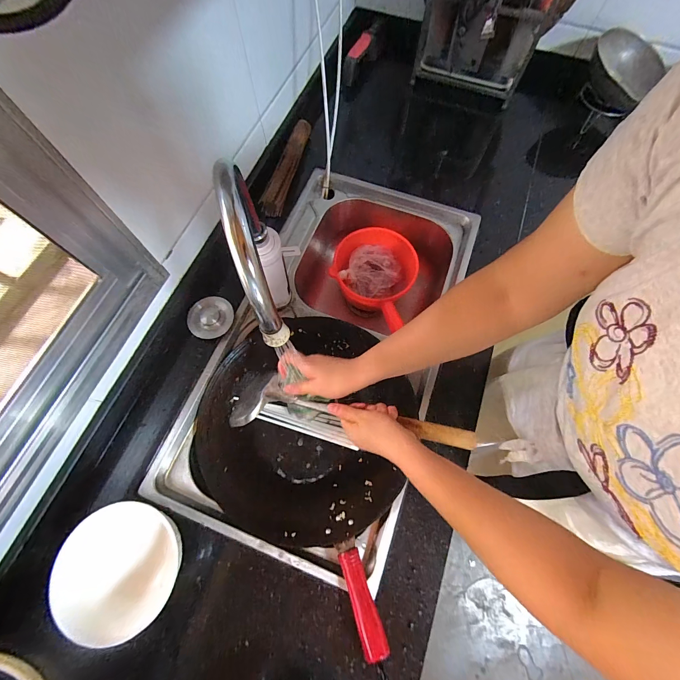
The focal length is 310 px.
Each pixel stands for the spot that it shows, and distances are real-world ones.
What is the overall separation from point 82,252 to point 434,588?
66.1 cm

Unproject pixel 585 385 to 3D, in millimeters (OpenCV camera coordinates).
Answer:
(214, 39, 275)

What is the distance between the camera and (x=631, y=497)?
0.223 metres

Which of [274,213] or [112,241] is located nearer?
[112,241]

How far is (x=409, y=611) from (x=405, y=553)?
70mm

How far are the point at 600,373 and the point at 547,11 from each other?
32.38 inches

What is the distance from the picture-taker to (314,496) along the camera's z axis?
1.778ft

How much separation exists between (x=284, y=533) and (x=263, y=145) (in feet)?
2.474

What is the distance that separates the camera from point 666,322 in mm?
196

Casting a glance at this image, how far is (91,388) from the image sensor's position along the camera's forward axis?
0.488 metres

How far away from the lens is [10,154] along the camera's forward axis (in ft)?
0.963

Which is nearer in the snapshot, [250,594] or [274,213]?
[250,594]

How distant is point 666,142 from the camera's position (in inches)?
7.46

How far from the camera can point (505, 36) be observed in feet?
2.284

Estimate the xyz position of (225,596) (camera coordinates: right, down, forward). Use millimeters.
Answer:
(-163, 366, 449)

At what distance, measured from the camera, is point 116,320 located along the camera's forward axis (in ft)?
1.605

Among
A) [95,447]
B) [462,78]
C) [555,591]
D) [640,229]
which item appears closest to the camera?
[640,229]

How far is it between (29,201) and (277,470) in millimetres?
497

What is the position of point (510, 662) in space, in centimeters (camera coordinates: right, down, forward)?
(56.6, 106.9, 104.1)

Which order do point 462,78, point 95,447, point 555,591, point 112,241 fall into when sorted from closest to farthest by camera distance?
point 555,591 → point 112,241 → point 95,447 → point 462,78

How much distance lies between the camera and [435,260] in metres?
0.772

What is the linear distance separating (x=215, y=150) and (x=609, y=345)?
77.6 cm

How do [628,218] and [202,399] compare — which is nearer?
[628,218]
